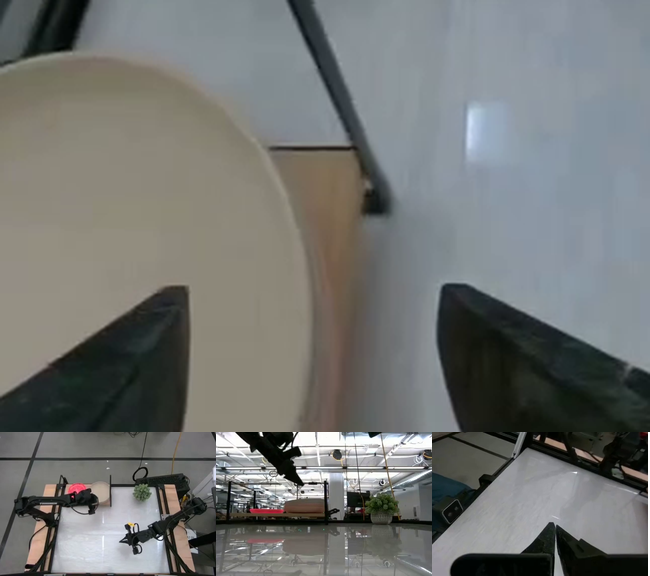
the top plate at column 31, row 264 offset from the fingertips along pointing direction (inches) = 5.3
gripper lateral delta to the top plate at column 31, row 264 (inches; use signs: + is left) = 3.9
